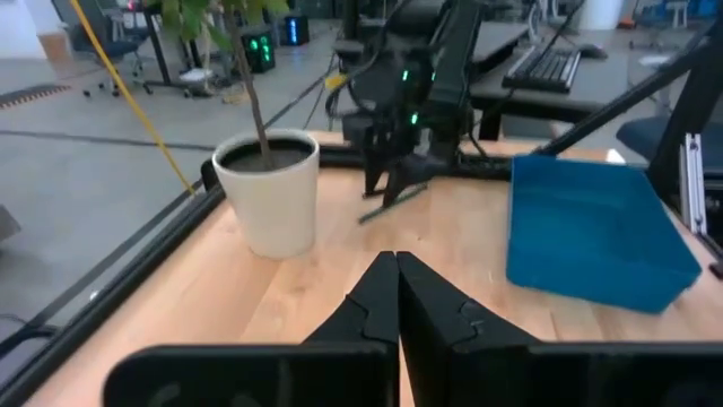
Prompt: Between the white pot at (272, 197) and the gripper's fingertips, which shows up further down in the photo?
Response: the gripper's fingertips

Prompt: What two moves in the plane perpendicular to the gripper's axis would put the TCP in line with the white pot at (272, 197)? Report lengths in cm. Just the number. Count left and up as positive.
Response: (11.7, -7.9)

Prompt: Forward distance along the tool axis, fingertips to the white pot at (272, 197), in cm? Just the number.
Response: 30.6

